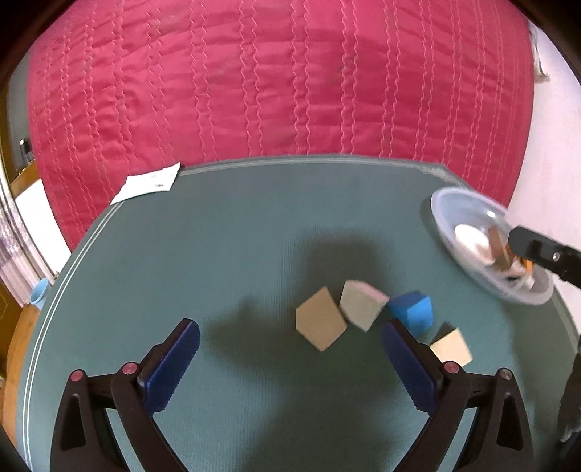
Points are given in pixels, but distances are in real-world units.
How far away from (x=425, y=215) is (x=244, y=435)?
1.080 ft

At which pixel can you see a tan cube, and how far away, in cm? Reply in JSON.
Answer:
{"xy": [321, 329], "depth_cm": 15.0}

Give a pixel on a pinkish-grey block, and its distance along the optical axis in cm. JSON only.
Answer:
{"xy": [361, 303], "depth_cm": 14.5}

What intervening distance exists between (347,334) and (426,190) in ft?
1.047

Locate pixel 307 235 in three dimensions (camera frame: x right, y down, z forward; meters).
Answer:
(0.017, -0.021, 0.245)

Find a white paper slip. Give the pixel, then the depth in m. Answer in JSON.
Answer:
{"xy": [149, 183], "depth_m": 0.363}

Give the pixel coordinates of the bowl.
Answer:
[490,251]

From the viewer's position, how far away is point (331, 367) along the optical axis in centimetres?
14.0

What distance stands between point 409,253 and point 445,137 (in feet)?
1.491

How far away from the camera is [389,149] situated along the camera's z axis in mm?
451

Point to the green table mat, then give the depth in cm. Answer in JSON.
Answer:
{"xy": [225, 254], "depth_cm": 22.5}

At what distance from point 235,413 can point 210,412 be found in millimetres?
18

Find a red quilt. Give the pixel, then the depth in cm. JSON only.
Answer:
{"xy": [291, 91], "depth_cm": 35.8}

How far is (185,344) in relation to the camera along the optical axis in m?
0.088

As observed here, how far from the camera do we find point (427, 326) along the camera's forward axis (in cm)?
15.5

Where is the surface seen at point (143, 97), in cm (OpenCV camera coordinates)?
(-31.5, -33.5, 30.6)

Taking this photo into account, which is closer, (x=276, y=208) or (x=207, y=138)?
(x=276, y=208)

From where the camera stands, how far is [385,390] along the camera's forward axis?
12.3cm

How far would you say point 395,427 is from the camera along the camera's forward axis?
0.336 feet

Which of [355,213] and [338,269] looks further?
[355,213]

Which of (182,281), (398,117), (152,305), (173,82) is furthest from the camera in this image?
(398,117)

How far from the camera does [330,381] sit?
0.436ft

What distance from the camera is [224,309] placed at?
17.7 cm
